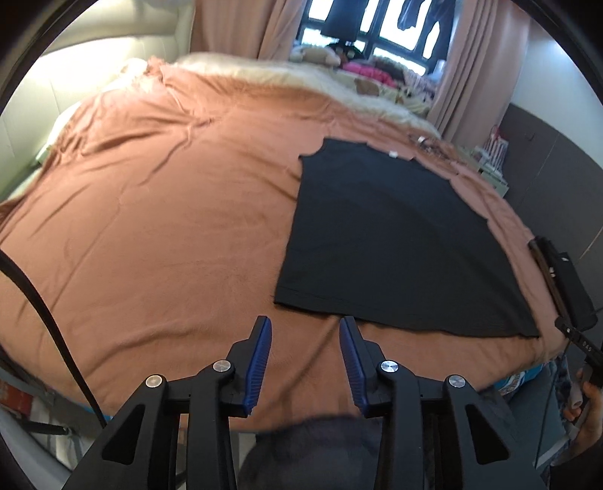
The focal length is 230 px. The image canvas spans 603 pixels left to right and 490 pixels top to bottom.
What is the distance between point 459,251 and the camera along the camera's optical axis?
0.337 m

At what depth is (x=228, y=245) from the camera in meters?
0.263

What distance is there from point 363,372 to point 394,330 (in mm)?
161

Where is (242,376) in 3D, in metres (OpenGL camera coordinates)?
(-0.021, -0.043, -0.074)

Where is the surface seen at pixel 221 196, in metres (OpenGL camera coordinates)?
(-0.121, 0.093, -0.325)

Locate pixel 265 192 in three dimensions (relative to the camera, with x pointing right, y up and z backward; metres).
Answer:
(-0.057, 0.106, -0.357)

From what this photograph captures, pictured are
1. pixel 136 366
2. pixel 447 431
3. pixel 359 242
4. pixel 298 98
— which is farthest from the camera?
pixel 298 98

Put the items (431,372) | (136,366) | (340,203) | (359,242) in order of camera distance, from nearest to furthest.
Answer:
(136,366), (431,372), (359,242), (340,203)

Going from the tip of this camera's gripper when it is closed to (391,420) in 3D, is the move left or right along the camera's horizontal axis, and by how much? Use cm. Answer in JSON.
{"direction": "right", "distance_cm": 2.7}

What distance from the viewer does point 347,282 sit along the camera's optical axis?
0.802ft

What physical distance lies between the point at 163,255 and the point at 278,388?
18.6cm

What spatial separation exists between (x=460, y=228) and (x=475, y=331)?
0.252 meters

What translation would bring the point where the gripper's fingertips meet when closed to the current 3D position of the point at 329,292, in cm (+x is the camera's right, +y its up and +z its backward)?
(2.9, 0.1, -10.1)

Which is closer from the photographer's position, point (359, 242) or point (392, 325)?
point (392, 325)

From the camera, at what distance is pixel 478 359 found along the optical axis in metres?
0.205

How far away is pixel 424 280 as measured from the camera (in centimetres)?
27.1

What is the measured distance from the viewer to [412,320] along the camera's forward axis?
224 mm

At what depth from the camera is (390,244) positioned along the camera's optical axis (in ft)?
1.000

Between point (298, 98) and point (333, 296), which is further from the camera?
point (298, 98)

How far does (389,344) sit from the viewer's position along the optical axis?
204 millimetres

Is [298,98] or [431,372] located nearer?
[431,372]

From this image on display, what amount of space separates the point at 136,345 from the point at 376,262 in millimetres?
275

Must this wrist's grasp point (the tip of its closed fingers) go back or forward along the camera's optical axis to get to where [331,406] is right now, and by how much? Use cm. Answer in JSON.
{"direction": "forward", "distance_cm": 2.9}

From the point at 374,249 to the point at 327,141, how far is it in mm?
433

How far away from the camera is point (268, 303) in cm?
21.7

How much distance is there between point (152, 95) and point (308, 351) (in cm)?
82.6

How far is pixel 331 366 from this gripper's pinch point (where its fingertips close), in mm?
83
